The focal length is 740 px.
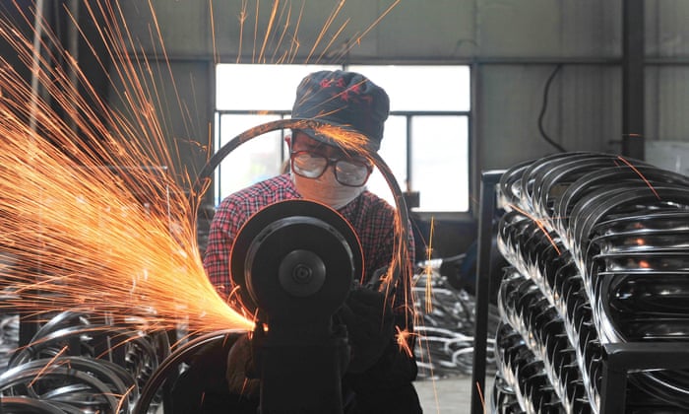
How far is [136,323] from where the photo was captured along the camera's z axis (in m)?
2.85

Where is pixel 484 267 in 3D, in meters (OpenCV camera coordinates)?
(0.35, 0.15, 1.85)

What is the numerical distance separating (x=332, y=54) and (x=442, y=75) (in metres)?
1.47

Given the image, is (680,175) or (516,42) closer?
(680,175)

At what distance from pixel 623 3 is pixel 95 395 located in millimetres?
8964

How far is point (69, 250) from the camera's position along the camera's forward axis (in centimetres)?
262

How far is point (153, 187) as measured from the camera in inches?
107

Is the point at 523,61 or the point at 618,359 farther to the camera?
the point at 523,61

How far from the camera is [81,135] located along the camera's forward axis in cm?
791

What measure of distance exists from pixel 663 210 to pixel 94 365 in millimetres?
1709

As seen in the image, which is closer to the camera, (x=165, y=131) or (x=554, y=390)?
(x=554, y=390)

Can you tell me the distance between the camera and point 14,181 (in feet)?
7.92

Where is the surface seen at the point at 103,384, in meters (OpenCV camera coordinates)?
(-0.70, 0.52, 2.14)

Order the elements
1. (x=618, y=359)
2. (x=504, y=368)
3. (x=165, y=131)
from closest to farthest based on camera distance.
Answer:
(x=618, y=359), (x=504, y=368), (x=165, y=131)

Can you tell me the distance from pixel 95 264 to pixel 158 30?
7469 millimetres

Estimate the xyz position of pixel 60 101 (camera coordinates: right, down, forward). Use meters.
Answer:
(-2.46, -0.92, 6.37)

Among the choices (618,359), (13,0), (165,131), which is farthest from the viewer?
(165,131)

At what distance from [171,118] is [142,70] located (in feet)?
3.35

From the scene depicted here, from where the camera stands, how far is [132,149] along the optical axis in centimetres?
790

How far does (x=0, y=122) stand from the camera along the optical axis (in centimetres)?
261

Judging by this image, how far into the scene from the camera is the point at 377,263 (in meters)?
2.08

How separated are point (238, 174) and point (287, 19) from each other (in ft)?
6.73

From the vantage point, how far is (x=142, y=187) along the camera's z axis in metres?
2.70
